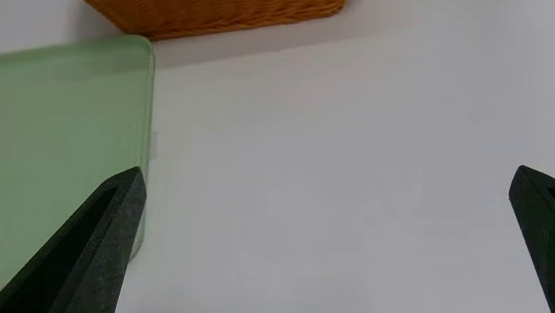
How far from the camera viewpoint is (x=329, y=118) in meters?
0.401

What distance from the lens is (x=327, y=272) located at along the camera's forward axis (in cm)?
31.0

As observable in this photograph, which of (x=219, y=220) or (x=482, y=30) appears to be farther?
(x=482, y=30)

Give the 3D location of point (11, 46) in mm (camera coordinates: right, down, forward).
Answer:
(-278, -114, 516)

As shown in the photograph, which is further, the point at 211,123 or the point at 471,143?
the point at 211,123

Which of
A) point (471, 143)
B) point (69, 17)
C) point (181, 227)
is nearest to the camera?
point (181, 227)

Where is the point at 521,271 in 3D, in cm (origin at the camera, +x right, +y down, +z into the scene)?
(15.6, 7.3, 29.7)

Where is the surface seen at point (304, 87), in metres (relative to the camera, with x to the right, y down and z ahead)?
(0.024, -0.060, 0.430)

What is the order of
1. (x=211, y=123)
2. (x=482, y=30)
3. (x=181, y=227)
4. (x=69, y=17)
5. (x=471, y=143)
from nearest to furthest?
(x=181, y=227) < (x=471, y=143) < (x=211, y=123) < (x=482, y=30) < (x=69, y=17)

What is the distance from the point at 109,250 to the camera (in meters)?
0.095

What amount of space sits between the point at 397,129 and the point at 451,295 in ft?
0.474

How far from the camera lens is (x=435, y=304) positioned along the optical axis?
28.8 cm

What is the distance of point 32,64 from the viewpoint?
490 mm

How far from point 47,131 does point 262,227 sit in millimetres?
221

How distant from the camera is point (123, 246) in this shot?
0.347 feet

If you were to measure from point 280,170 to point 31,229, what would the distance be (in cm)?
19.2

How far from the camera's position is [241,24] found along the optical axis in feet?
1.599

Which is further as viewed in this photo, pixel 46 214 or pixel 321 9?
pixel 321 9

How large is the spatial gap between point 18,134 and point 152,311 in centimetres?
22.5

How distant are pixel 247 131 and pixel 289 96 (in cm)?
5.2

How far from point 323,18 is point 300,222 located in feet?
0.796

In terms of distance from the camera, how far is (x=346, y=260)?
0.314 meters

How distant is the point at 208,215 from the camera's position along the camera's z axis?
350 mm
